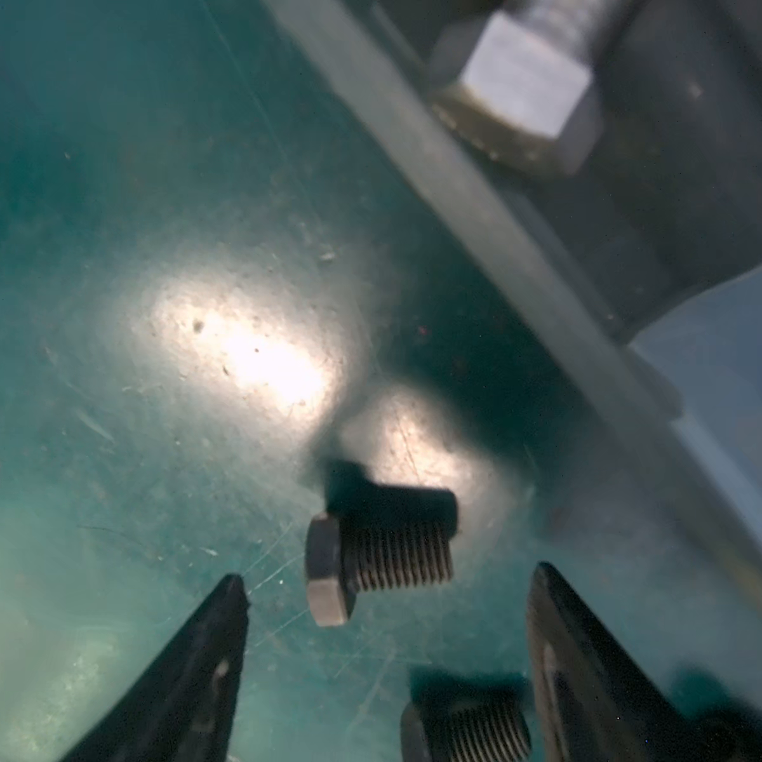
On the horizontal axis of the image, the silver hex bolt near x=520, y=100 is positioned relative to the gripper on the right.
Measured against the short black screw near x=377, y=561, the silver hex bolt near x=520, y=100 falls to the right in the image.
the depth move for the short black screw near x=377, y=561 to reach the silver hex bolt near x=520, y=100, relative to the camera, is closer
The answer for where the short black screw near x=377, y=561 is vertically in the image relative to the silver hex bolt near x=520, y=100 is down.
